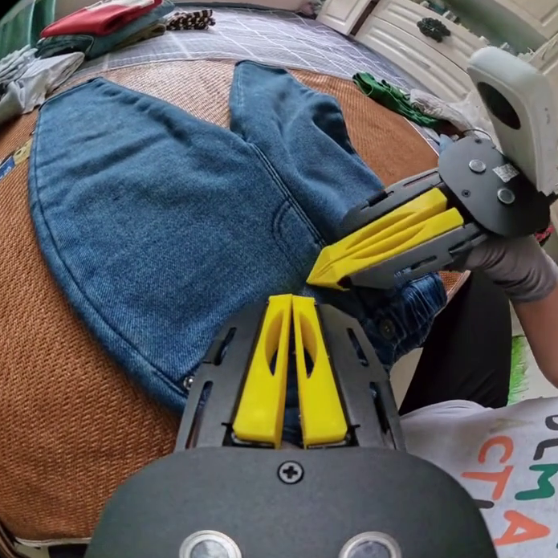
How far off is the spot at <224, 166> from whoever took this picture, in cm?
Approximately 22.8 cm
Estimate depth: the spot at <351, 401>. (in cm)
Approximately 6.5 cm
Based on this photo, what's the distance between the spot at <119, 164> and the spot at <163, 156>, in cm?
Approximately 5.1 cm
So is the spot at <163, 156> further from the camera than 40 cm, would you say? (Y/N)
N
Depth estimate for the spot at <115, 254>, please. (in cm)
Approximately 16.5 cm
